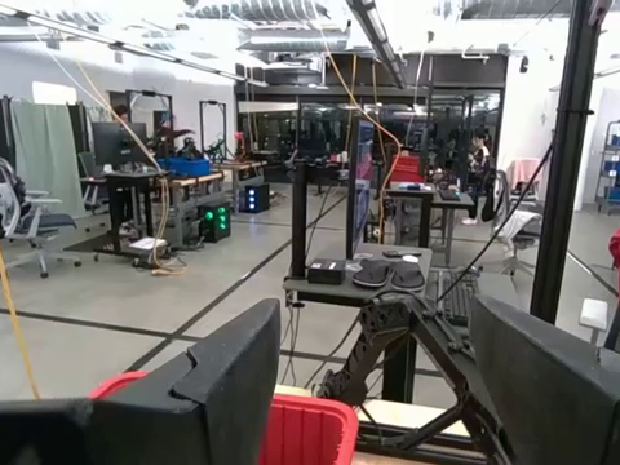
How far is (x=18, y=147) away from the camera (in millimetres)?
4636

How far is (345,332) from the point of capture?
3011 mm

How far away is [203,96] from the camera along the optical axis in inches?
226.35

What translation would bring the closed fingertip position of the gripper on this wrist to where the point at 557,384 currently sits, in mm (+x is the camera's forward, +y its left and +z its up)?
(-40, -25, -6)

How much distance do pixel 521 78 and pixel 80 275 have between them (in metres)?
5.434

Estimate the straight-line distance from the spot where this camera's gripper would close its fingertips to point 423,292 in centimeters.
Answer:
123.3

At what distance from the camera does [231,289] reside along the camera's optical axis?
364.9 centimetres

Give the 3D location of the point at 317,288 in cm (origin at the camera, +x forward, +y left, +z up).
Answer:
(134.0, -2.4, -18.0)

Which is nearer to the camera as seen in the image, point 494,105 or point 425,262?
point 425,262

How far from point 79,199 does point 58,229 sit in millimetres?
1234

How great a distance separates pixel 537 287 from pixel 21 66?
6158 mm

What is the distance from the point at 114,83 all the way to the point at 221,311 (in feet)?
12.225

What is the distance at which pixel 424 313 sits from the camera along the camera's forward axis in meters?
0.595

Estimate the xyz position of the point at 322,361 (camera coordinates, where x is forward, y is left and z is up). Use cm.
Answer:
(266.3, -8.1, -82.2)

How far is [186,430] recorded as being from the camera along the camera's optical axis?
5.4cm

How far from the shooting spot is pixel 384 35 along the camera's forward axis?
3675 mm

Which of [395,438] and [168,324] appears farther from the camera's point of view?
[168,324]

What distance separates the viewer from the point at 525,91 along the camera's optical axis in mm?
5141

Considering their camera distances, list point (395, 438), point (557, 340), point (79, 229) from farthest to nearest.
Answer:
point (79, 229), point (395, 438), point (557, 340)

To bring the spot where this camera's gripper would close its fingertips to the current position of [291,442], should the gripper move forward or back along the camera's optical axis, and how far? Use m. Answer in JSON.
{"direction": "forward", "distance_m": 0.589}

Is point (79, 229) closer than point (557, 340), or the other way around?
point (557, 340)

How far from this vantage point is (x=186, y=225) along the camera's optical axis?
473.2 centimetres

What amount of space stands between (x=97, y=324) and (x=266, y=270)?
1.543 metres

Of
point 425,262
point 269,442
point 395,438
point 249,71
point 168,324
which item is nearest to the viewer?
point 269,442

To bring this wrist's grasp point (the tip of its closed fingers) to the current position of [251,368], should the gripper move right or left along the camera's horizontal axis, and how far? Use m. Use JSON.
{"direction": "left", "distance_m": 0.028}

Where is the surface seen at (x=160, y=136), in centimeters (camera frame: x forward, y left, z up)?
(498.3, 173.3, 112.2)

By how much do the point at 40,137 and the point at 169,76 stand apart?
169.5 cm
